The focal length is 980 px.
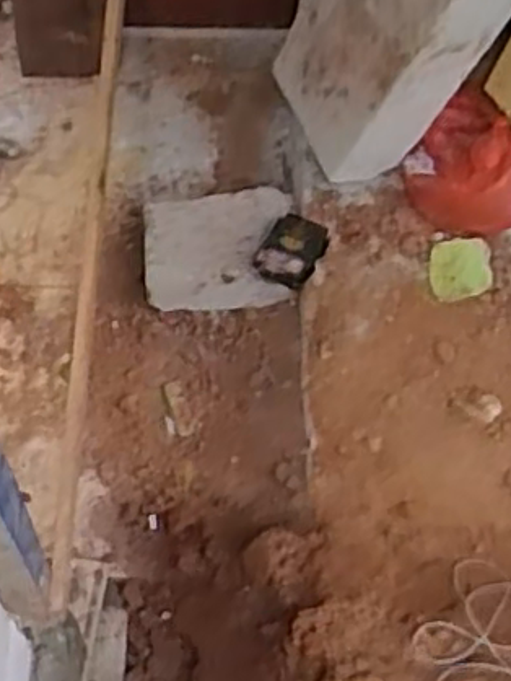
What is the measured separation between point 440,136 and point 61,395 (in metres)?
0.59

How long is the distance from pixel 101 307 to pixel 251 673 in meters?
0.52

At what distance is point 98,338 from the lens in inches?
51.28

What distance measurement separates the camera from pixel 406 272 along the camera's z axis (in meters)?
1.28

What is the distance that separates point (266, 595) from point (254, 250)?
0.45 meters

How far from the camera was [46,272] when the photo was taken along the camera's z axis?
4.422 feet

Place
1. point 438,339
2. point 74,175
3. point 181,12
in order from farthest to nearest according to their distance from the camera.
point 181,12 > point 74,175 > point 438,339

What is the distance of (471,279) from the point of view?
127.5cm

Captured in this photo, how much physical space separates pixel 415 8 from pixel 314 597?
0.65 m

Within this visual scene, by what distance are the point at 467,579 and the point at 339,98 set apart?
59.9 centimetres

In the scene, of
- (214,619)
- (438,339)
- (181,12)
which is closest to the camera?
(214,619)

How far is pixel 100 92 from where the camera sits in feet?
4.87

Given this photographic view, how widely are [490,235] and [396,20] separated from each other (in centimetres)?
31.4

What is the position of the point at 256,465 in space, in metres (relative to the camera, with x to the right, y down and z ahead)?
(0.000, 0.155, 1.221)

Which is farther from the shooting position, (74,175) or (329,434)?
(74,175)

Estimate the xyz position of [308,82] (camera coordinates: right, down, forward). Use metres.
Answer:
(0.066, -0.334, 1.318)

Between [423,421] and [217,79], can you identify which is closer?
[423,421]

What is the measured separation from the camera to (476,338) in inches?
49.01

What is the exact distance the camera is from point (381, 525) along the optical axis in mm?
1134

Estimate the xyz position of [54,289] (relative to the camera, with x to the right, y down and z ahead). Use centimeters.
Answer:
(-27.6, -7.0, 133.7)

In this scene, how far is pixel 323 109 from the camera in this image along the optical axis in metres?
1.29

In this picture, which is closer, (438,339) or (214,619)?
(214,619)

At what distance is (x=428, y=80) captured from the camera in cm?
118.7
